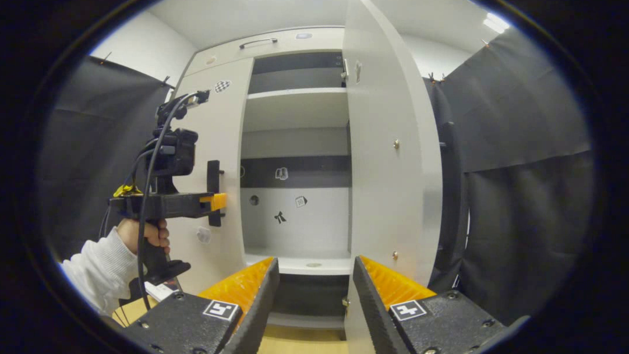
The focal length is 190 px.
Looking at this photo, what's the depth of pixel x=324, y=222? Measure in millimeters.
599

Work out how far pixel x=397, y=232 is from pixel x=304, y=109. Measure in millimeters.
441

Say the depth of pixel x=397, y=232. Measure in millimeters.
129

